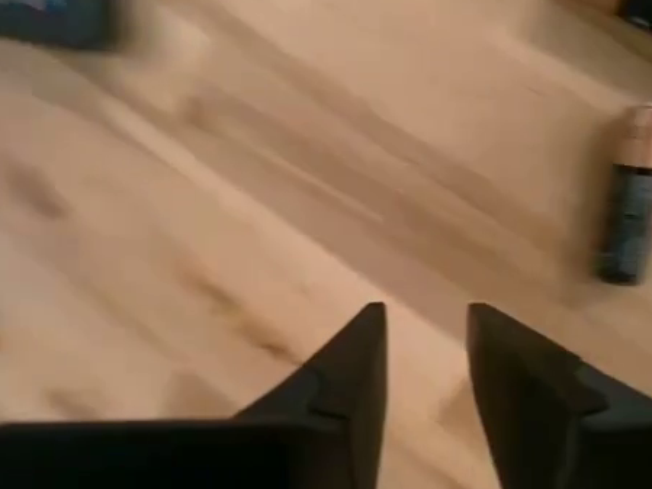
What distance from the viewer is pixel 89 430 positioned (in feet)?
0.122

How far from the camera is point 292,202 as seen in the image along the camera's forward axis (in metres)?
0.179

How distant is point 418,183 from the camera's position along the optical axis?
15.7cm

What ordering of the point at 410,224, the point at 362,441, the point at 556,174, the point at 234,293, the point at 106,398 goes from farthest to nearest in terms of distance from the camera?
the point at 106,398 > the point at 234,293 > the point at 410,224 > the point at 556,174 > the point at 362,441

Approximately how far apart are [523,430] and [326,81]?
12.7 centimetres

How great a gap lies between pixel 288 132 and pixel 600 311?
0.403 ft

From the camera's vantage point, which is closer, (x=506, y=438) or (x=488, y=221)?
(x=506, y=438)

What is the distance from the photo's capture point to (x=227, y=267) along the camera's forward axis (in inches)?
7.91

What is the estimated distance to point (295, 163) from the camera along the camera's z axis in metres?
0.174

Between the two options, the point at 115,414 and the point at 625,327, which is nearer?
the point at 625,327

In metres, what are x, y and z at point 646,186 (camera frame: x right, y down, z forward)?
(0.089, -0.016, 0.120)

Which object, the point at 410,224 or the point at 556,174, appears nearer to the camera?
the point at 556,174

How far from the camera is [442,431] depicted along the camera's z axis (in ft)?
0.596

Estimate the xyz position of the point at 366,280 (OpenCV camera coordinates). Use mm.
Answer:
(16, 14, 176)

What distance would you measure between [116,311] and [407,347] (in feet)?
0.460

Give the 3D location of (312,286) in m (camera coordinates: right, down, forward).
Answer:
(-0.004, 0.016, 0.186)

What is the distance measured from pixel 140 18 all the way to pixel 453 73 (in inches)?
4.72

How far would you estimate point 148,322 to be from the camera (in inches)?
9.02

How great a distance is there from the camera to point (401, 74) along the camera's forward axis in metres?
0.150

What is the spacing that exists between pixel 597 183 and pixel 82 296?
230 millimetres

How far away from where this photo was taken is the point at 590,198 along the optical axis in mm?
135

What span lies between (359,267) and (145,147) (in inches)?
3.94

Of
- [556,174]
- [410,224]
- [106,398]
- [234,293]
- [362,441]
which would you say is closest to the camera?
[362,441]
